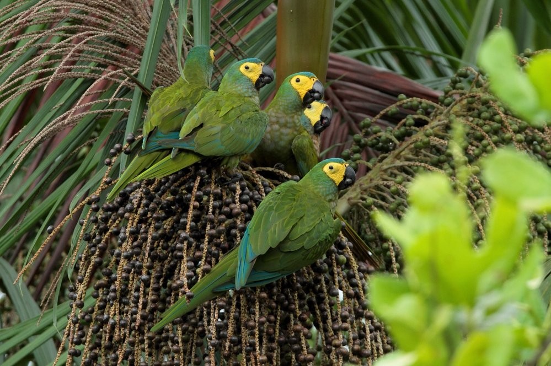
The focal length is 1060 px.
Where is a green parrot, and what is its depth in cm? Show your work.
Location: (277, 237)
Edges: (153, 331), (353, 171)
Span in pixels = √((353 - 153)² + (331 - 171)²) = 256 px
Actual span ≈ 42.0 cm
Depth = focal length · actual span / span in pixels = 1060 · 42.0 / 256 = 173.9 cm
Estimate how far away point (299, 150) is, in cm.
210.9
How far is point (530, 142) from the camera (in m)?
2.108
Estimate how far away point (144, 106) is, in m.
1.943
